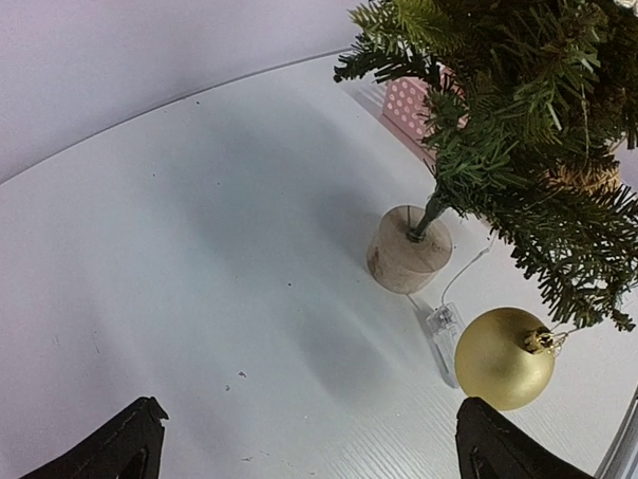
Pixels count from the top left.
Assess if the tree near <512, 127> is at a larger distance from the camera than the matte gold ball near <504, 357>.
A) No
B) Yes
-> A) No
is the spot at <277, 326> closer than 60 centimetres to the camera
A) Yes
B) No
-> A) Yes
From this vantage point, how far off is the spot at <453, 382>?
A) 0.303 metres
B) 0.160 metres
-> A) 0.303 metres
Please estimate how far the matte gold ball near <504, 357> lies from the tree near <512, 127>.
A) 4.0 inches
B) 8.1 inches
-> A) 4.0 inches
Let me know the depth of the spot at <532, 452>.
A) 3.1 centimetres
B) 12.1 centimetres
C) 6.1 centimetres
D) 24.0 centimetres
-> C) 6.1 centimetres
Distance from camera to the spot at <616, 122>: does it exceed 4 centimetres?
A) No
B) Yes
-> B) Yes
